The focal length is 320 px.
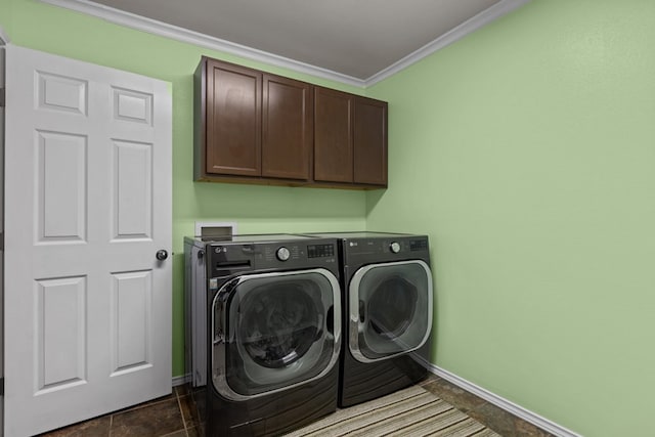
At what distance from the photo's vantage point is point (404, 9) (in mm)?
1944

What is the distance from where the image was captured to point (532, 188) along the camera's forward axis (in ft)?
5.80

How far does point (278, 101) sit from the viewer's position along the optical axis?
7.32 feet

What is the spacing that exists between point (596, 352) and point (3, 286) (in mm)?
2917

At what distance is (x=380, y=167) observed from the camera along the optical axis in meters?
2.70

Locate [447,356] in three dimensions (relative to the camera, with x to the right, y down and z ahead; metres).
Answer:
(0.84, 0.97, 2.26)

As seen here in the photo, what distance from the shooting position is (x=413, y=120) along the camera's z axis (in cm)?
251

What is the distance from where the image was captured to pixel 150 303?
1.98m

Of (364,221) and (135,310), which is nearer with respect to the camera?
(135,310)

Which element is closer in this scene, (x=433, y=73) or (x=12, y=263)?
(x=12, y=263)

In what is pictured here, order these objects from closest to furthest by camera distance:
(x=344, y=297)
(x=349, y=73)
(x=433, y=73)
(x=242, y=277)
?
(x=242, y=277) < (x=344, y=297) < (x=433, y=73) < (x=349, y=73)

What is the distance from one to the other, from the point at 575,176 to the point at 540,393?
3.82 ft

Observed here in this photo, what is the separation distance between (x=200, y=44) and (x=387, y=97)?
1.50 m

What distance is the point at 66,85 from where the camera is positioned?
1.75 metres

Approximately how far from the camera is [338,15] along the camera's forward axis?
2008 millimetres

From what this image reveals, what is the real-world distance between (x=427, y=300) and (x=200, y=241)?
60.0 inches

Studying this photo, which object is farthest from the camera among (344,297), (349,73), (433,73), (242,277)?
(349,73)

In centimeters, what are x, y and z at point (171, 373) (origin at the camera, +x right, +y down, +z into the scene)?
(-100, 99, 207)

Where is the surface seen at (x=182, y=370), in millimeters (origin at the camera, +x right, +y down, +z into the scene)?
(-990, 1042, 2205)

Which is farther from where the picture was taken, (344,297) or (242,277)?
(344,297)

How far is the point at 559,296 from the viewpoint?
1671 millimetres

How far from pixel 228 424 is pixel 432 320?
1.46m

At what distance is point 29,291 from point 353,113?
229 centimetres
